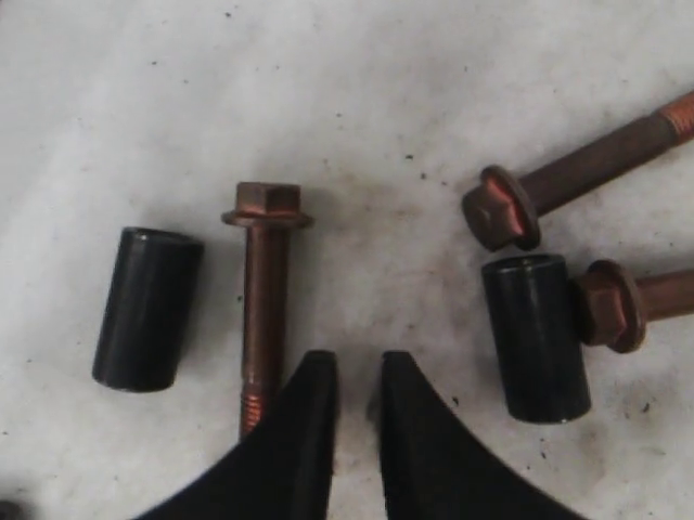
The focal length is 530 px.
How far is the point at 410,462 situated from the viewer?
0.077 m

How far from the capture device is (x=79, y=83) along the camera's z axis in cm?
12.5

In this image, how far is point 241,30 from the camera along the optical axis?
0.124m

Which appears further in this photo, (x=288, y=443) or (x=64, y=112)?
(x=64, y=112)

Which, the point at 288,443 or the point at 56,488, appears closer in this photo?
the point at 288,443

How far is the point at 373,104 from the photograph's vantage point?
12.4 cm

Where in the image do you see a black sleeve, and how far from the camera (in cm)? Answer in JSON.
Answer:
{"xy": [148, 309], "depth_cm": 11.4}

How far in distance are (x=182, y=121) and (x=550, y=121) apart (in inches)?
3.35

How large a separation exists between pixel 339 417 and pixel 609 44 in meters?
0.107

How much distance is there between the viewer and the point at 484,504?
0.208ft

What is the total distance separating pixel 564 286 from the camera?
0.114m

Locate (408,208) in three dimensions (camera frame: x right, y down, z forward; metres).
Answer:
(0.014, -0.007, 0.126)

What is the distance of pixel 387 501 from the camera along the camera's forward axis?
0.342 feet

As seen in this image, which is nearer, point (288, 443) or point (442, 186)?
point (288, 443)

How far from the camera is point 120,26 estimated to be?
124mm

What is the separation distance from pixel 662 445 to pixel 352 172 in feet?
0.322

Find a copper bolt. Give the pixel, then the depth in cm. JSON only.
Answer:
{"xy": [266, 304], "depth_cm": 11.7}

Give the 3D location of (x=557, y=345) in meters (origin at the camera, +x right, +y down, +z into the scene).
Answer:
(0.044, 0.023, 0.113)

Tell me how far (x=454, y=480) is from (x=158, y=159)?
0.312 feet
